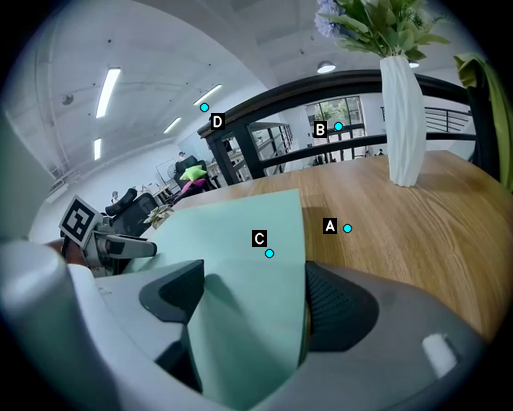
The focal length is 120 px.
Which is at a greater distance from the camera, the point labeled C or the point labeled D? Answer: The point labeled D lies farther out.
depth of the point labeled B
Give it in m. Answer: I'd estimate 5.20 m.
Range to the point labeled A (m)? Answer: It's 0.13 m away.
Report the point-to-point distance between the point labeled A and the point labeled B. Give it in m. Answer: Straight line: 7.92 m.
